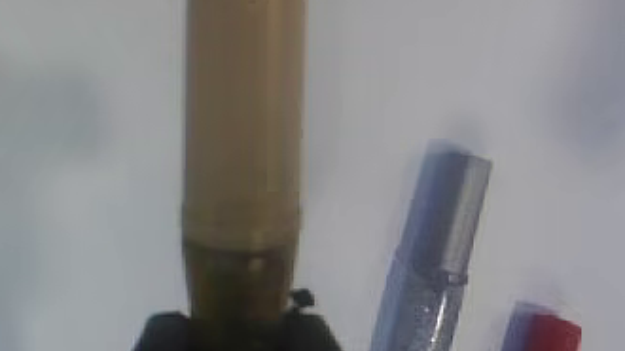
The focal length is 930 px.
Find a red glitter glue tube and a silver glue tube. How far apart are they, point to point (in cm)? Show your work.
Red glitter glue tube: at (552, 340), depth ~ 24.2 cm
Silver glue tube: at (427, 283), depth ~ 24.4 cm
Offset in the image plane ~ 3.5 cm
Depth offset = 24.4 - 24.2 = 0.2 cm
Distance = sqrt(offset in the image plane**2 + depth offset**2) = sqrt(3.5**2 + 0.2**2) = 3.5 cm
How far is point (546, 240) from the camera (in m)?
0.25
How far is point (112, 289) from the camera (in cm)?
23.1
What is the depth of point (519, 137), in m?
0.25
